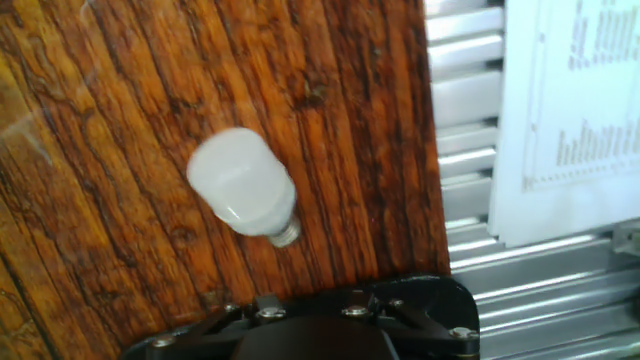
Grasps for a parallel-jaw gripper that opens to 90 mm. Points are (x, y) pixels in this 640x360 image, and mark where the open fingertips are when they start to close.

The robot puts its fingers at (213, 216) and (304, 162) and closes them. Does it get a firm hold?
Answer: Yes

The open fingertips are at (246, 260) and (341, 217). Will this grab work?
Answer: No

